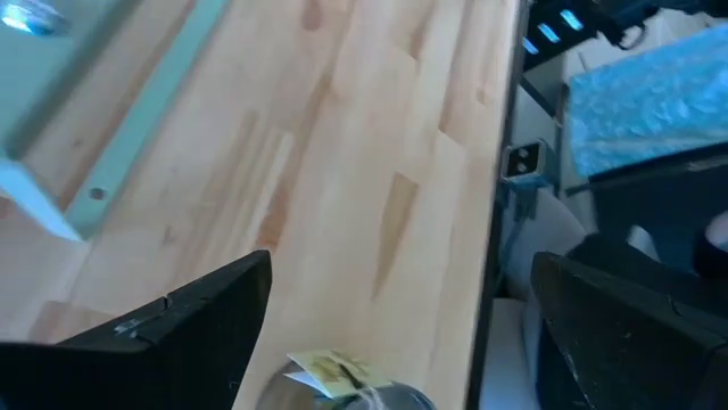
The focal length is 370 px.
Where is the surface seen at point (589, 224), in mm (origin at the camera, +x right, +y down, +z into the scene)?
(1384, 96, 2269)

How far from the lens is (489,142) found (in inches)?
16.79

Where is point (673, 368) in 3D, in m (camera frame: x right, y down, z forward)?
(0.051, 0.026, 0.061)

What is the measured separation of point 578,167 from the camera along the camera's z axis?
236.0cm

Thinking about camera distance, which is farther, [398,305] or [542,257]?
[398,305]

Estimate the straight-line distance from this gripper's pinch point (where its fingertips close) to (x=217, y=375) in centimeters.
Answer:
5.5

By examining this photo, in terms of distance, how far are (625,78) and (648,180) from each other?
650 millimetres

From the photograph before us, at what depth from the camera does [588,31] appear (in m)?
0.687

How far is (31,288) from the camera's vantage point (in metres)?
0.183

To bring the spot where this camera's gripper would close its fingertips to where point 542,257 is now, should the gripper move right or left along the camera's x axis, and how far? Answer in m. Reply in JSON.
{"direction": "right", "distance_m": 0.037}

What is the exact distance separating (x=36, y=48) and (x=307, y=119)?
0.717 ft

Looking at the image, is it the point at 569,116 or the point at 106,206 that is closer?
the point at 106,206

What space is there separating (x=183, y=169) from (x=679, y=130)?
2.478 meters

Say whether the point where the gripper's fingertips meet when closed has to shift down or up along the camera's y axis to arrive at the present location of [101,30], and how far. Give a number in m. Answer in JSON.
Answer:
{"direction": "up", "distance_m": 0.063}

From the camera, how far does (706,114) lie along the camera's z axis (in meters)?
1.839

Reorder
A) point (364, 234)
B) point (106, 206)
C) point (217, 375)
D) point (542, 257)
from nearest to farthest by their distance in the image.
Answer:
point (217, 375) < point (542, 257) < point (106, 206) < point (364, 234)

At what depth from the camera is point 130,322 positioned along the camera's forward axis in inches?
2.48

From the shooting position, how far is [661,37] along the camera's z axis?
2275mm

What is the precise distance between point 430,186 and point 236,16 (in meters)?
0.218

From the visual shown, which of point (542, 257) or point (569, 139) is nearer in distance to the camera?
point (542, 257)

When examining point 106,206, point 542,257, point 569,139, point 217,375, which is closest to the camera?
point 217,375

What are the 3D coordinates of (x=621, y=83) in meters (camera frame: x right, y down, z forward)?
(1.543, -0.760, 2.207)

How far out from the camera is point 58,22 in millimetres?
82

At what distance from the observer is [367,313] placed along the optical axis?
29.3 centimetres

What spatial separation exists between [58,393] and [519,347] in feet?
2.447

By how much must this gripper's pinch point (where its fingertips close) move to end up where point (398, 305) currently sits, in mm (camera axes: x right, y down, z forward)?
(17, 62, 202)

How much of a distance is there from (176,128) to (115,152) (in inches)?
1.50
